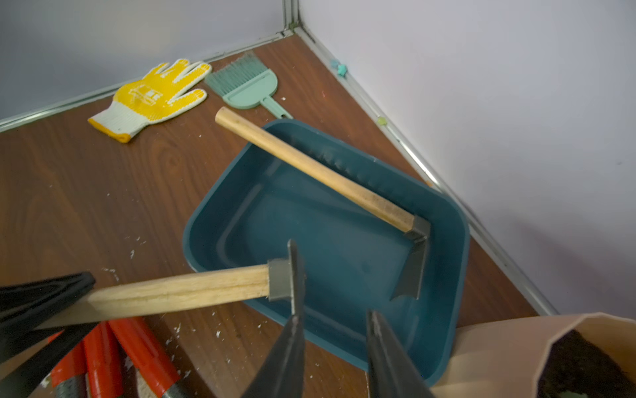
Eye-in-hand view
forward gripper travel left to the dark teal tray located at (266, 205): 27.7cm
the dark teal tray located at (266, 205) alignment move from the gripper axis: left 11.4cm; down 9.0cm
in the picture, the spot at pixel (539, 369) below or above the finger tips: below
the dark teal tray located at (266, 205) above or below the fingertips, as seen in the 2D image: above
